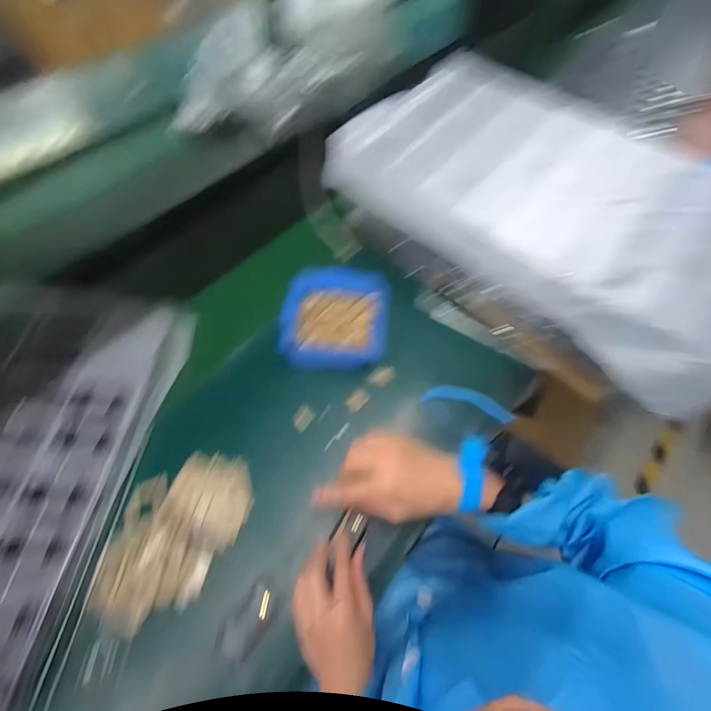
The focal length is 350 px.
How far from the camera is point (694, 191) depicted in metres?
0.430

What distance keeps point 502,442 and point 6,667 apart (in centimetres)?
52.7

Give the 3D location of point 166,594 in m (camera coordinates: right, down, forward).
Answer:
(-0.207, 0.263, 0.380)

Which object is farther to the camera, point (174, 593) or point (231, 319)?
point (231, 319)

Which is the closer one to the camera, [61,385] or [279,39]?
[61,385]

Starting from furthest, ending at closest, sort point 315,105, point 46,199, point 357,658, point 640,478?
point 640,478 → point 46,199 → point 315,105 → point 357,658

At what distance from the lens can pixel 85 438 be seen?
0.444 m

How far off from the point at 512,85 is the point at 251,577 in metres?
0.780

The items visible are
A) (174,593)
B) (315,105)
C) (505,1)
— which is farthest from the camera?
(505,1)

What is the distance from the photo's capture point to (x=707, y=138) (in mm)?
699

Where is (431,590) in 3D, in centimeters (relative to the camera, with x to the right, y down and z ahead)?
(10.2, 31.4, 46.2)

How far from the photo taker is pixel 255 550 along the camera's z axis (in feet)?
1.335

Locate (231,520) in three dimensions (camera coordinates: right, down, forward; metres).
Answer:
(-0.151, 0.201, 0.422)

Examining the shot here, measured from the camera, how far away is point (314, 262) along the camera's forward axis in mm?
623

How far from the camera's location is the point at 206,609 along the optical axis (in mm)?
386

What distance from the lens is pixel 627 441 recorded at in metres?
1.162

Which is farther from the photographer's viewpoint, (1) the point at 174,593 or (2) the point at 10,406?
(2) the point at 10,406

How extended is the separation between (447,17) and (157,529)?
157.6 cm

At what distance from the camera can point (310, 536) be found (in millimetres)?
425

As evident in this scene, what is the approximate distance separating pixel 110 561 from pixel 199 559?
4.04 inches

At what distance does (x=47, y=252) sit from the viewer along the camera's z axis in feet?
3.017

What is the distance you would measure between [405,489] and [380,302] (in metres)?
0.277

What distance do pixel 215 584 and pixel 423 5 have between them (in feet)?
5.323
